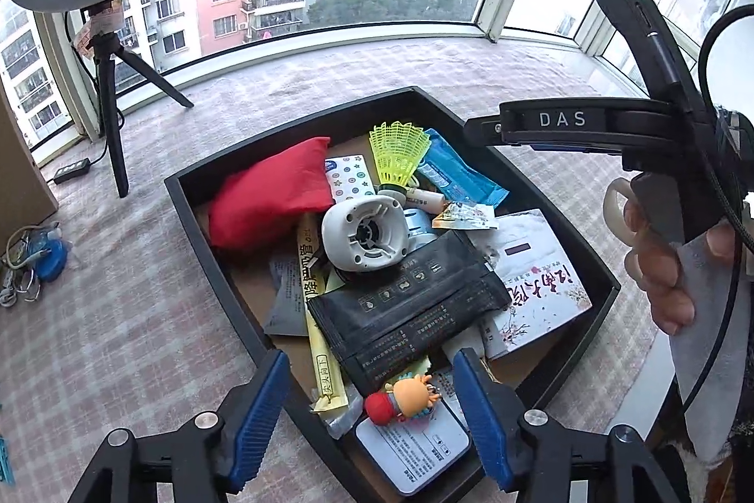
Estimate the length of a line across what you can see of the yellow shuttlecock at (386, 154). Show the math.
True size ≈ 4.6 cm
Edges: (371, 148), (416, 167)
Size in the image = sqrt((416 - 371)^2 + (167 - 148)^2) = 49 px
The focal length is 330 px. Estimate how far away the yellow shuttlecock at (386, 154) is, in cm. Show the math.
Distance = focal length * true size / size in the image = 330 * 4.6 / 49 = 31.0 cm
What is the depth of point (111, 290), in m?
0.238
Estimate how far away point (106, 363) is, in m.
0.207
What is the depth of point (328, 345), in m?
0.224
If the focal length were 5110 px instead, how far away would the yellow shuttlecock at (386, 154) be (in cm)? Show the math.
Distance = focal length * true size / size in the image = 5110 * 4.6 / 49 = 479.7 cm
